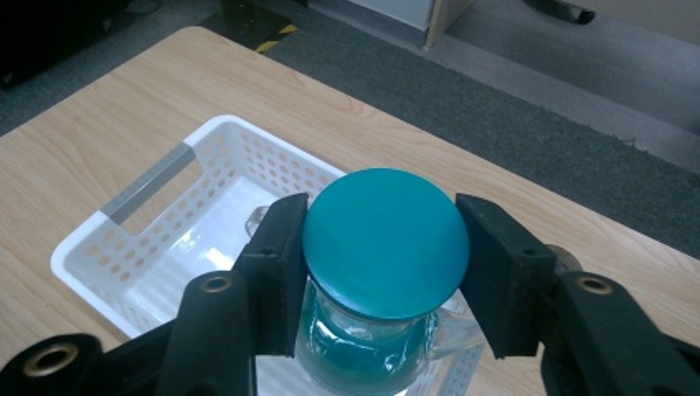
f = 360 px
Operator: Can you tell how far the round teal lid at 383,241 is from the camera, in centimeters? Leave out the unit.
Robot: 8.2
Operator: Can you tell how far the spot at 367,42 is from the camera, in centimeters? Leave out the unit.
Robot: 149.6
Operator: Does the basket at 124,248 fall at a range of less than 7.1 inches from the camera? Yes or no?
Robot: no
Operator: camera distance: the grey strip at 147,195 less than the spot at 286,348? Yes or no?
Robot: no
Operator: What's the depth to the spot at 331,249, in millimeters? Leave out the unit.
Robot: 82
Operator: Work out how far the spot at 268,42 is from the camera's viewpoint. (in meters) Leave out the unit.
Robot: 1.473
